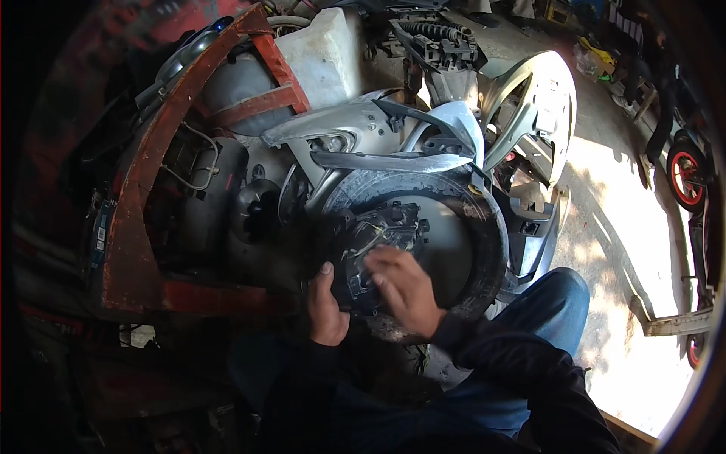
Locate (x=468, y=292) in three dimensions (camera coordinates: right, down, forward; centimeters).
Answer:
(26.7, 15.4, 56.2)

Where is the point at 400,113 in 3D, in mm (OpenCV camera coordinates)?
(109, -392, 678)

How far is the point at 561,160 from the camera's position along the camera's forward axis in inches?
22.23

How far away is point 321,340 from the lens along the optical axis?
1.002 feet

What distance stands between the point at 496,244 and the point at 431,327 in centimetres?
32.5

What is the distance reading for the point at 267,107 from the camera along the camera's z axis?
75.1 cm

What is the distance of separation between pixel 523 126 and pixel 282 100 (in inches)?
32.85

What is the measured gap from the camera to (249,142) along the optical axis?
39.67 inches

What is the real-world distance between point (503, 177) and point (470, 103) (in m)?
0.33

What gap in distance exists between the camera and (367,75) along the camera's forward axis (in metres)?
1.02

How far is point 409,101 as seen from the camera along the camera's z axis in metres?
0.89

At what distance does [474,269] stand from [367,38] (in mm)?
1305

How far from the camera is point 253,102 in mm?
714

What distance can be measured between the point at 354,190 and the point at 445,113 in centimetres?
37.2

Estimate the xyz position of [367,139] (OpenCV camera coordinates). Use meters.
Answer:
(0.002, -0.303, 0.699)

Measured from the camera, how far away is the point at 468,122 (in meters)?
0.59

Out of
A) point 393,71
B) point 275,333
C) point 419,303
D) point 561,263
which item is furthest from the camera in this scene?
point 393,71

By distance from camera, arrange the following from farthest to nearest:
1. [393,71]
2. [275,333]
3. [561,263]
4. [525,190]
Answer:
[393,71] > [525,190] > [561,263] > [275,333]

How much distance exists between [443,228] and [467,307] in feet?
0.80

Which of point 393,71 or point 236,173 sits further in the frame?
point 393,71

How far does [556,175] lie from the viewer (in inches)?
24.85

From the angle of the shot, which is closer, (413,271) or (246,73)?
(413,271)

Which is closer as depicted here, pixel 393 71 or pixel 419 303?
pixel 419 303
